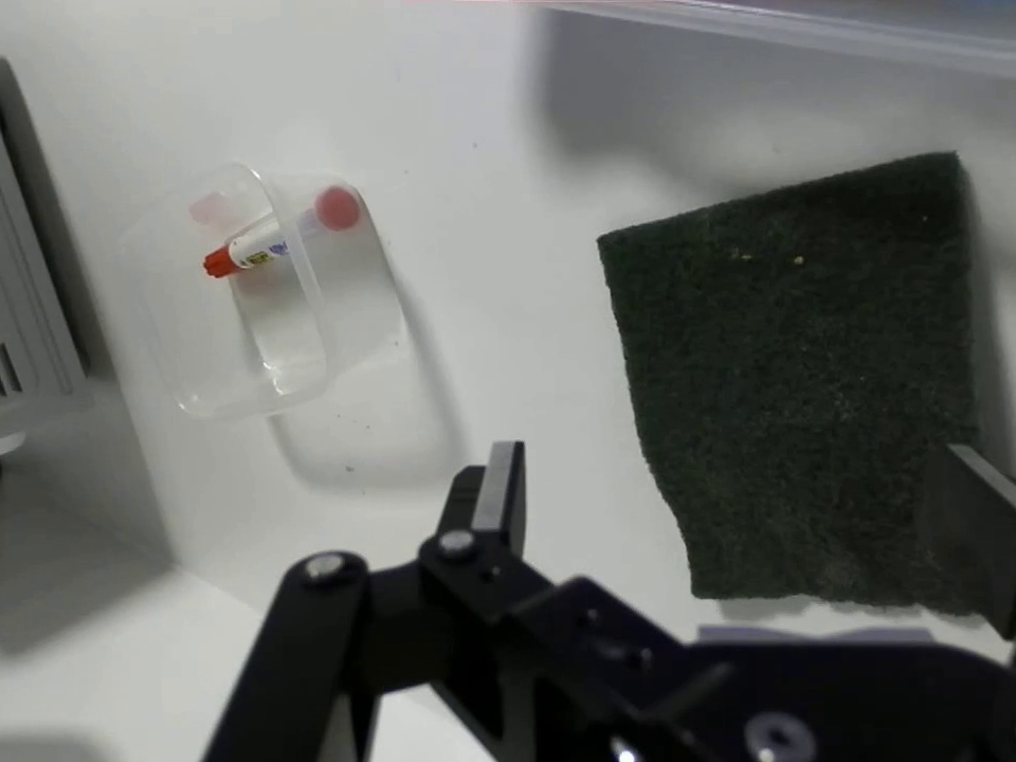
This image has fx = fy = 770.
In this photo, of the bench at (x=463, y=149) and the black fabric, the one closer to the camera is the black fabric.
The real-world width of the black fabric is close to 12.5cm.
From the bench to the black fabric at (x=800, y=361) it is 16.4cm.
